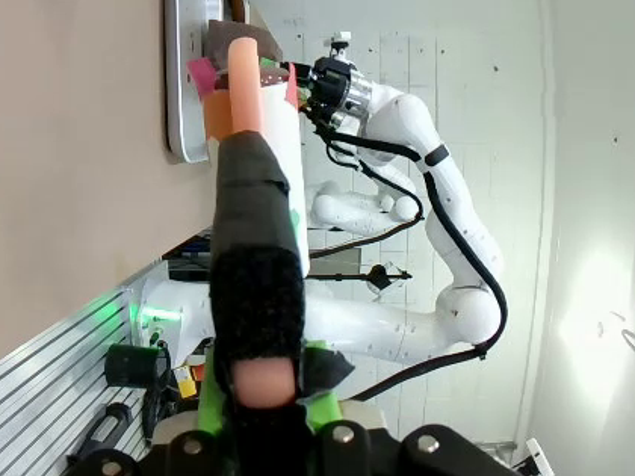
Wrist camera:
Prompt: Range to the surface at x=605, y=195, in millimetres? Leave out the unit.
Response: 2935

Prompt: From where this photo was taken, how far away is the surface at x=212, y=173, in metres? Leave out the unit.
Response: 1.114

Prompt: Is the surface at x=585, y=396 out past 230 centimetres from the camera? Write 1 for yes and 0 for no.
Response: 1

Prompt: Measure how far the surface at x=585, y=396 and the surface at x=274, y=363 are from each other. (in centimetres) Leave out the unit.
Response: 359.0

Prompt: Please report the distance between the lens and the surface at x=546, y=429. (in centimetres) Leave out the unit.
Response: 370.3

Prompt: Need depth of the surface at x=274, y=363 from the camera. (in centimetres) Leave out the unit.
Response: 10.7

